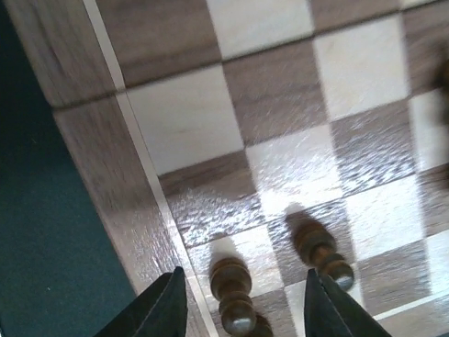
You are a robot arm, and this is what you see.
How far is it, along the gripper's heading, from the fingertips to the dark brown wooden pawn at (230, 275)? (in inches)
1.1
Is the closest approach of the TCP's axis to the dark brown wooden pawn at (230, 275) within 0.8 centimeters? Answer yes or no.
no
